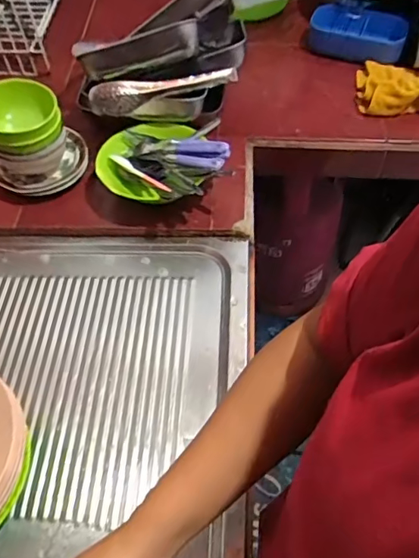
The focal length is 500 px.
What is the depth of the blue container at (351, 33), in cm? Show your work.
Edge pixels: (308, 25), (406, 43)
Real size ~ 19.4 cm
Size in the image = sqrt((406 - 308)**2 + (43 - 25)**2) = 100 px
Depth = focal length * real size / size in the image = 500 * 19.4 / 100 = 97.0 cm
